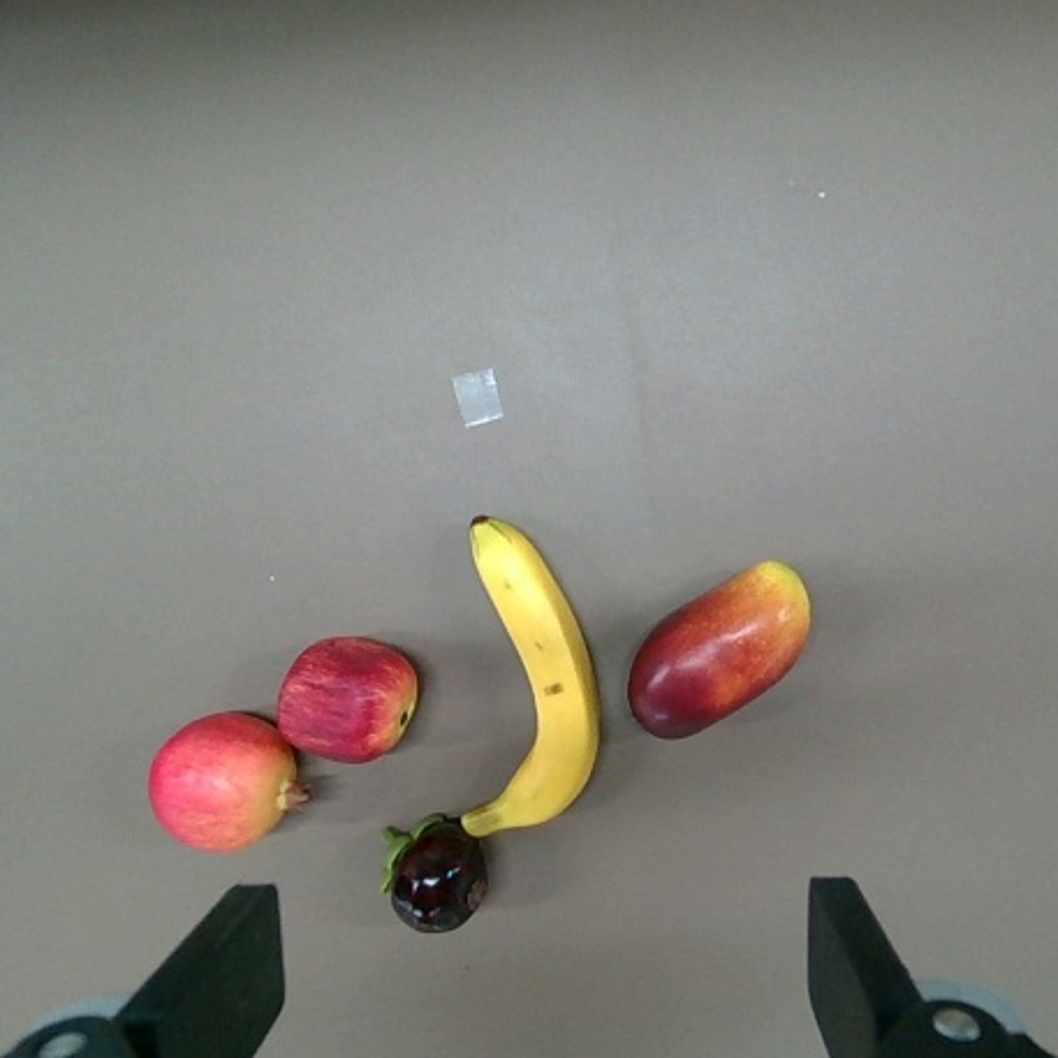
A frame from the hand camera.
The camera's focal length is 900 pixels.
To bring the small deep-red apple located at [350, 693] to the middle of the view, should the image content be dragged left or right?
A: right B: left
A
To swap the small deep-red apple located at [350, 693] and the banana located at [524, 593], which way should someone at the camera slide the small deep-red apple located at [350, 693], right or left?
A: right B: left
A
